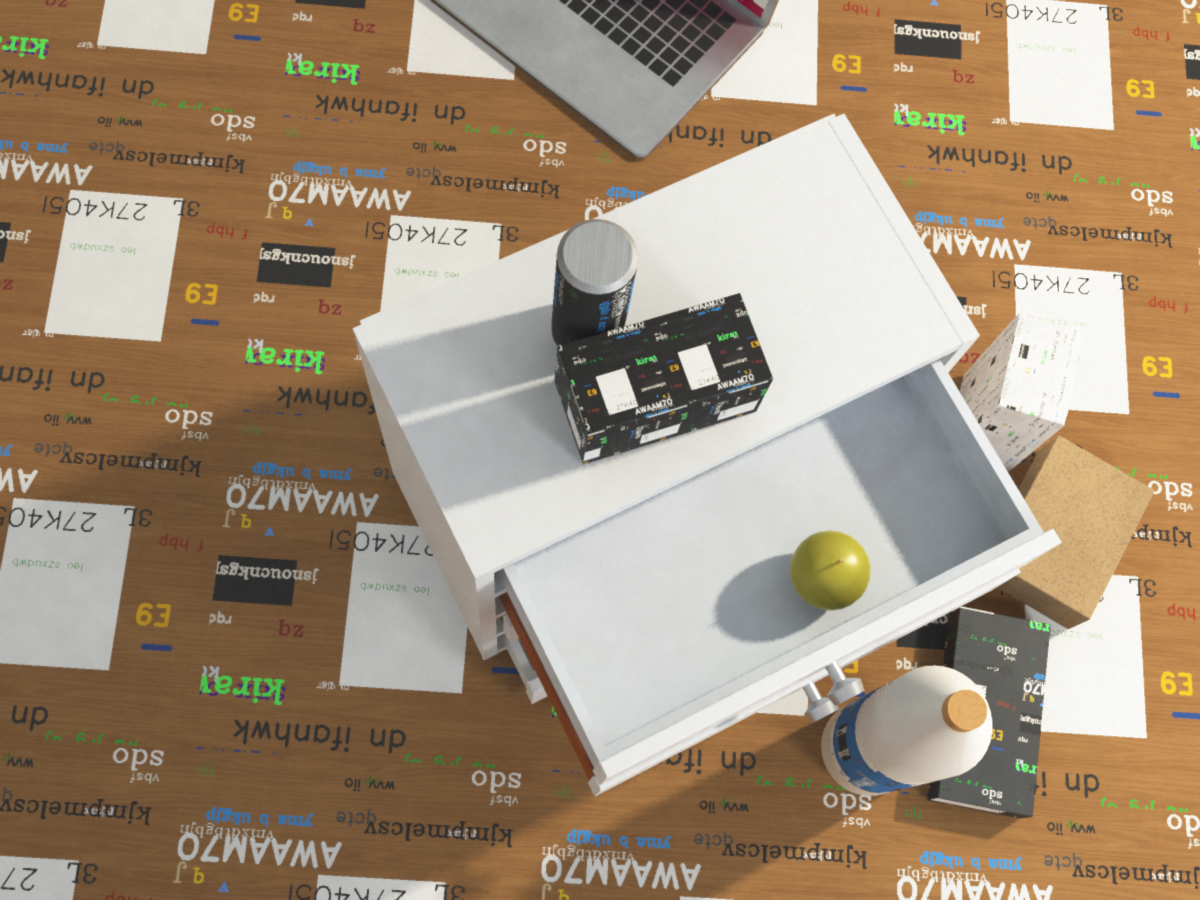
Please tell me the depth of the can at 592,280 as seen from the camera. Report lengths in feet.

About 3.0 ft.

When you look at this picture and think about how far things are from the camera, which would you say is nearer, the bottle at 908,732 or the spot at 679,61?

The bottle at 908,732.

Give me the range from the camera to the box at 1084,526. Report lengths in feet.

About 4.5 ft.

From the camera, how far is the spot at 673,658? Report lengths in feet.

About 3.5 ft.

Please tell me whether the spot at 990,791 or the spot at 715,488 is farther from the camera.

The spot at 990,791.

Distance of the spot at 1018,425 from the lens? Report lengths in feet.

About 4.3 ft.

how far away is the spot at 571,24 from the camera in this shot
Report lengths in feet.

About 5.1 ft.

